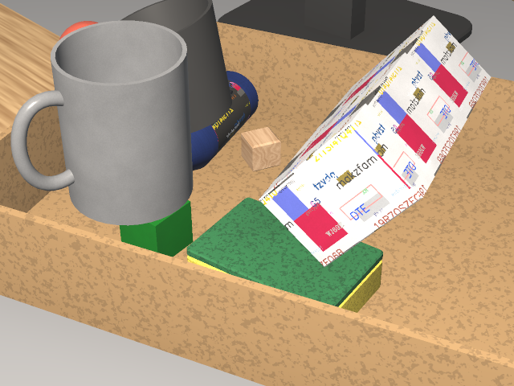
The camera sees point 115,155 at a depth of 61.7 cm.
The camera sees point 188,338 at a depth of 59.1 cm.
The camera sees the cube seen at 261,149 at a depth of 75.6 cm.
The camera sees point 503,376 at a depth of 49.7 cm.
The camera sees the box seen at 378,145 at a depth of 56.2 cm.
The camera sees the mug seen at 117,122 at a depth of 60.2 cm.
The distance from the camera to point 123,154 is 61.6 cm.
